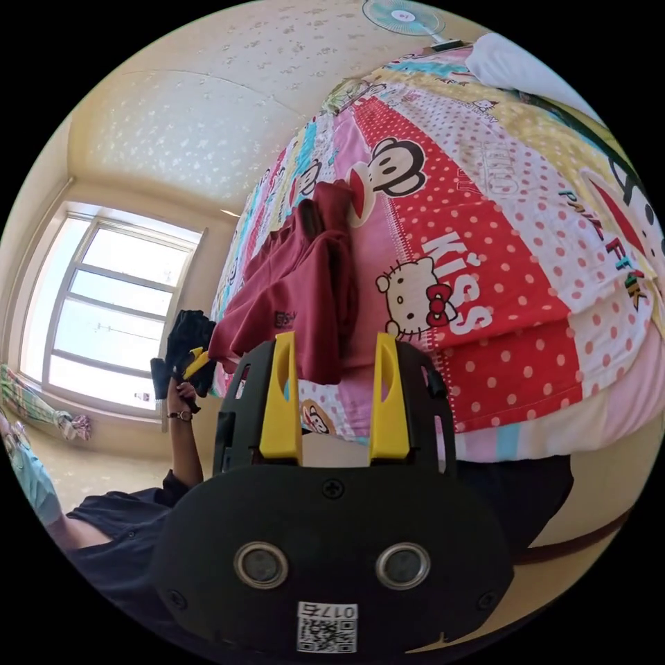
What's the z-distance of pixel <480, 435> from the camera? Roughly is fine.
12 cm
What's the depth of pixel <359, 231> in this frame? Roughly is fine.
27 cm
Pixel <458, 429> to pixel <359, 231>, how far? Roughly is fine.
29 cm
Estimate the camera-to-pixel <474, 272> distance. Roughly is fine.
14 cm
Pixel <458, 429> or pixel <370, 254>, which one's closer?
pixel <458, 429>
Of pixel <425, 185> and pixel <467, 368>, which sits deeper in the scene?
pixel <425, 185>
